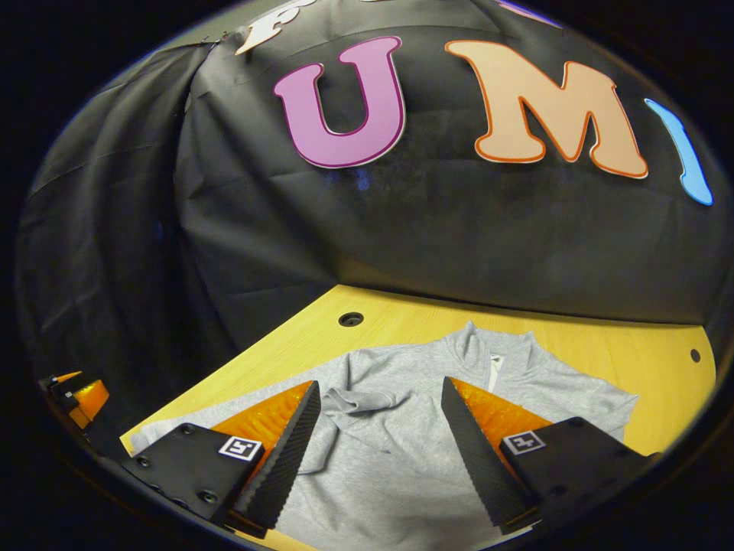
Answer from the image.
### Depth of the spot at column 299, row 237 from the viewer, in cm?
Maybe 56.2 cm.

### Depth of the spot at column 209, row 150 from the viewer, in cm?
Maybe 44.4 cm.

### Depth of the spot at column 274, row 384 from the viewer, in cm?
Maybe 34.9 cm.

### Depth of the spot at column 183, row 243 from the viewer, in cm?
Maybe 60.5 cm.

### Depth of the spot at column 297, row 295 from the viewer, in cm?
Maybe 67.1 cm.

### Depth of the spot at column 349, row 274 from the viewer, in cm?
Maybe 60.9 cm.

